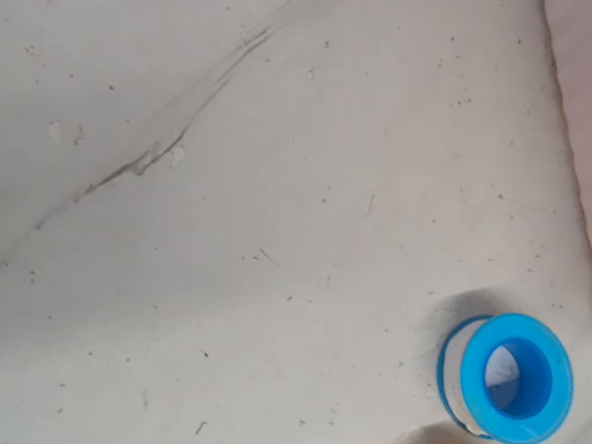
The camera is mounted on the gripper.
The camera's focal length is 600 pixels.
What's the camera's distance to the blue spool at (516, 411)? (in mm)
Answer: About 274 mm from the camera.
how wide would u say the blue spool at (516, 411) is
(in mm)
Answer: 58 mm wide.
